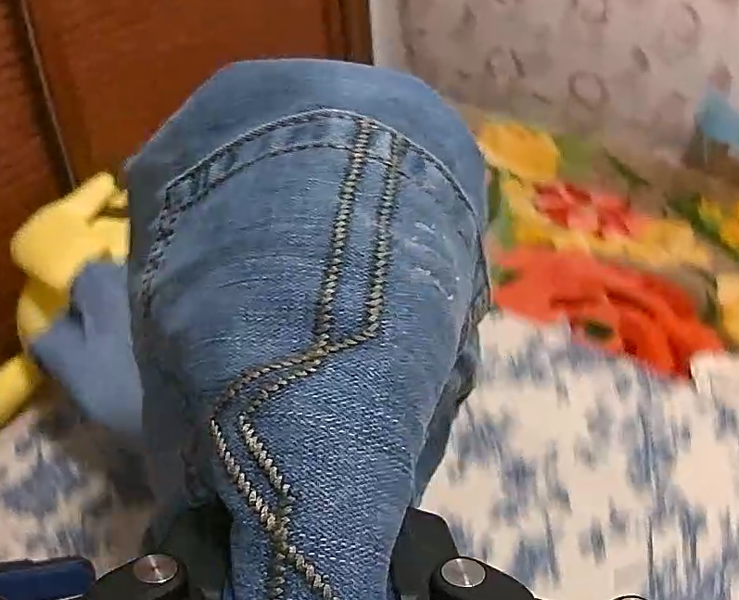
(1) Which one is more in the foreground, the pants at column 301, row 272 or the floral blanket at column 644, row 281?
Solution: I'd say the pants.
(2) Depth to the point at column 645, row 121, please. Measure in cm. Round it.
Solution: Approximately 178 cm.
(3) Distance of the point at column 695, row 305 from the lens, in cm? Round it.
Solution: Looks like 84 cm.
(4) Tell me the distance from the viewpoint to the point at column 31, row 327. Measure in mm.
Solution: About 587 mm from the camera.
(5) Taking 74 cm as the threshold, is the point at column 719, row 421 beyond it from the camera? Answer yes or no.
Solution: No.
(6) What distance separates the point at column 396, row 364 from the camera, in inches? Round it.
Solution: Roughly 3 in.
